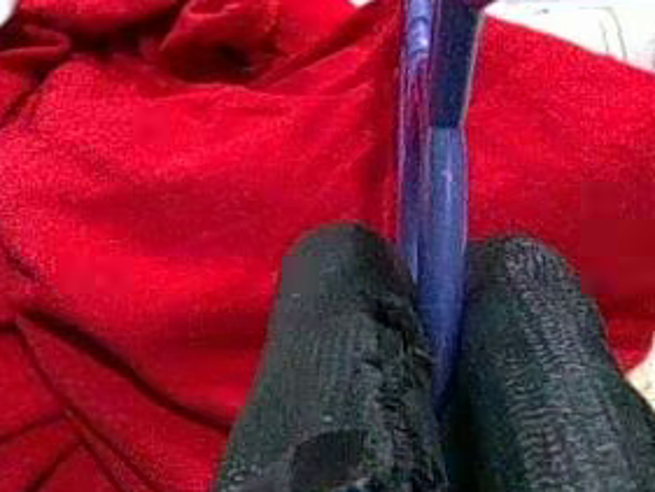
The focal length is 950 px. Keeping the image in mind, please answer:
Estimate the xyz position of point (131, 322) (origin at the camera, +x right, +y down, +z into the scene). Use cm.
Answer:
(-4.5, 1.8, 22.0)

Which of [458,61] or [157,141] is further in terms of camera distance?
[157,141]

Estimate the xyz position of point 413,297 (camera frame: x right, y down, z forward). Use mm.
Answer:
(7, 4, 80)

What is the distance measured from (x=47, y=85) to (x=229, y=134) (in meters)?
0.074

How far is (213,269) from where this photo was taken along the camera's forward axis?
0.757 feet

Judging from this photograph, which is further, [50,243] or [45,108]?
[45,108]

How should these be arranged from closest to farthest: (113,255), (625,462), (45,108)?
(625,462), (113,255), (45,108)

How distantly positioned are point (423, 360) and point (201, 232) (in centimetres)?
16.7

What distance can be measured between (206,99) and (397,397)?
0.779ft

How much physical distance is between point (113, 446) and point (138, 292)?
0.038 m

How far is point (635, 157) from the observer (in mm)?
271

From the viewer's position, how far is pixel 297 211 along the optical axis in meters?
0.238

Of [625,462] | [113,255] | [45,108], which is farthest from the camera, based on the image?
[45,108]

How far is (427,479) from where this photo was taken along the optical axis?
64mm

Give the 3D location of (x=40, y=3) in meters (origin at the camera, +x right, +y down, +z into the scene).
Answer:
(-0.096, -0.081, 0.316)

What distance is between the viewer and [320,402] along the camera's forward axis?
64mm

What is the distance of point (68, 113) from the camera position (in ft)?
0.914

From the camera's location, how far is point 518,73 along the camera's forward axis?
279 millimetres

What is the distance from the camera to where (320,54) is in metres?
0.338

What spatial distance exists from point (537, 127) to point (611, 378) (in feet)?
0.667

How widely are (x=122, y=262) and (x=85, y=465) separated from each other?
5.1 centimetres

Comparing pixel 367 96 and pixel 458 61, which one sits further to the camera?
pixel 367 96

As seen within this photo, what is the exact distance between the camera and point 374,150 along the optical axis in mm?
253
